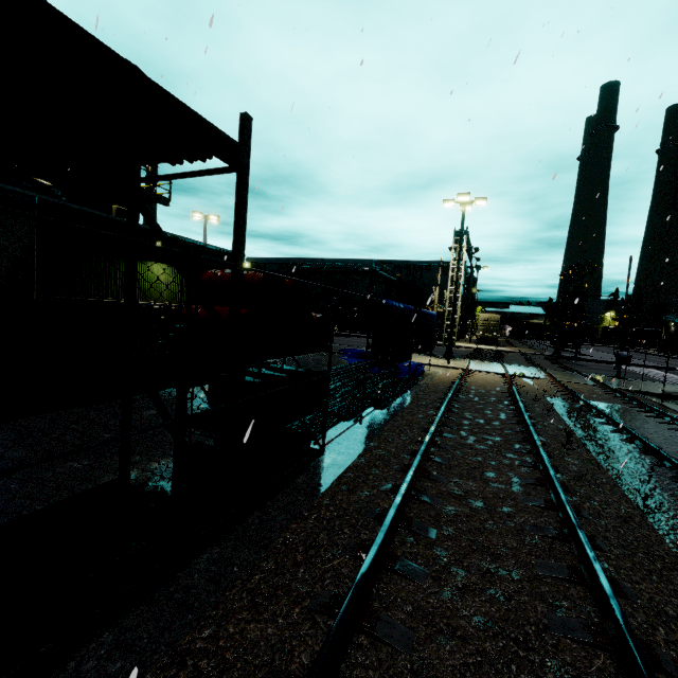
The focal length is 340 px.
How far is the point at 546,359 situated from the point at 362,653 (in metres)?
35.1

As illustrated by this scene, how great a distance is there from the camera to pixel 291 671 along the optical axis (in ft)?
7.76

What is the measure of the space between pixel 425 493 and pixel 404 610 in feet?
6.86

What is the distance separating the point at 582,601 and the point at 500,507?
62.0 inches

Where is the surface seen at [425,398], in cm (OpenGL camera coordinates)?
(290, -201, -1138)

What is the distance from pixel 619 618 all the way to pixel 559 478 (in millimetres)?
3420

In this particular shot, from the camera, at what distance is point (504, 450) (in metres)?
7.04

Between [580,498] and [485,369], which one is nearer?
[580,498]

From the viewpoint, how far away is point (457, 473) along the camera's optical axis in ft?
19.1

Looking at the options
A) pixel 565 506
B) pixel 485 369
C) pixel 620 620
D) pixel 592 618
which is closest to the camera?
pixel 620 620

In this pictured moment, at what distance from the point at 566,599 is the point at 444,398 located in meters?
8.04

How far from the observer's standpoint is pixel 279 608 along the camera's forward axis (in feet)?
9.65

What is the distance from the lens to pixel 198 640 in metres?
2.68

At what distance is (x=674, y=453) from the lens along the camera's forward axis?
770cm

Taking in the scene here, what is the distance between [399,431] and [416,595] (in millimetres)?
4757

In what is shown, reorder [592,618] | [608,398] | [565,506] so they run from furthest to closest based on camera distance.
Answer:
[608,398] > [565,506] > [592,618]

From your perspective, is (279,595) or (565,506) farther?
(565,506)

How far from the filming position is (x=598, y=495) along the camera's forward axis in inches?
215

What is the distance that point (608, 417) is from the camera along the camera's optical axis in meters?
9.92

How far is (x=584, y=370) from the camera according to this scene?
26.2 metres

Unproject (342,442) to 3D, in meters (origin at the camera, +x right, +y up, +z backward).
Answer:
(0.08, -2.20, -7.22)

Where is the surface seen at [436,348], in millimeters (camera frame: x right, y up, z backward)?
(10668, -980, -36906)
